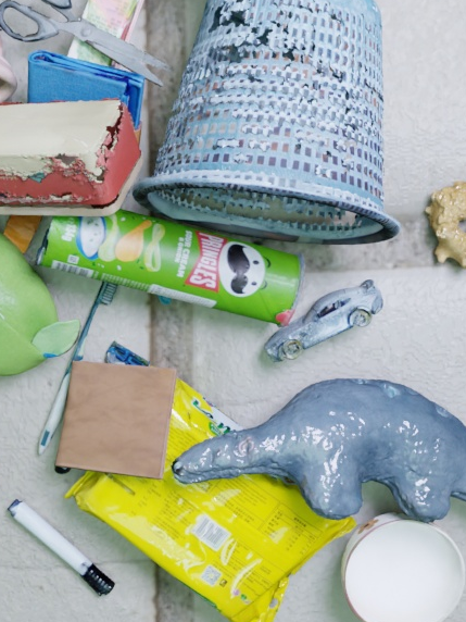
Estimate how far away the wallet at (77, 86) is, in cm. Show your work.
Edge pixels: (27, 74), (143, 102)
Physical size parallel to the image plane ≈ 10.8 cm
Size in pixels = sqrt((143 - 27)^2 + (102 - 74)^2) = 119 px
Focal length ≈ 1000 px
Depth = focal length * physical size / size in pixels = 1000 * 10.8 / 119 = 90.8 cm
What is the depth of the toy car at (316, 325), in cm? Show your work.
Edge pixels: (265, 347), (381, 293)
Physical size parallel to the image plane ≈ 12.0 cm
Size in pixels = sqrt((381 - 265)^2 + (347 - 293)^2) = 128 px
Depth = focal length * physical size / size in pixels = 1000 * 12.0 / 128 = 93.8 cm
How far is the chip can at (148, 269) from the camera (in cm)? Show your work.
Edge pixels: (39, 226), (298, 293)
Physical size parallel to the image plane ≈ 24.2 cm
Size in pixels = sqrt((298 - 39)^2 + (293 - 226)^2) = 268 px
Depth = focal length * physical size / size in pixels = 1000 * 24.2 / 268 = 90.3 cm
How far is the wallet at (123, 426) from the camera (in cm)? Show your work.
Edge pixels: (124, 365), (109, 473)
Physical size parallel to the image plane ≈ 10.0 cm
Size in pixels = sqrt((124 - 109)^2 + (473 - 365)^2) = 109 px
Depth = focal length * physical size / size in pixels = 1000 * 10.0 / 109 = 91.7 cm
